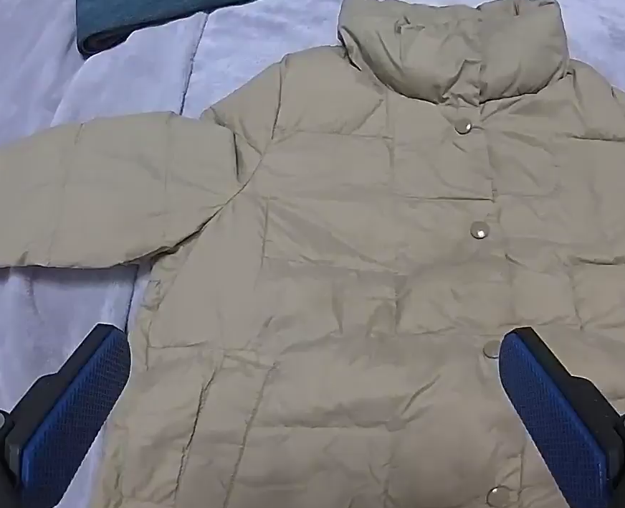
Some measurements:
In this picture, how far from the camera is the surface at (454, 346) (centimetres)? about 29.3 centimetres
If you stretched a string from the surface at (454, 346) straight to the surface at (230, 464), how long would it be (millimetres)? about 176 millimetres
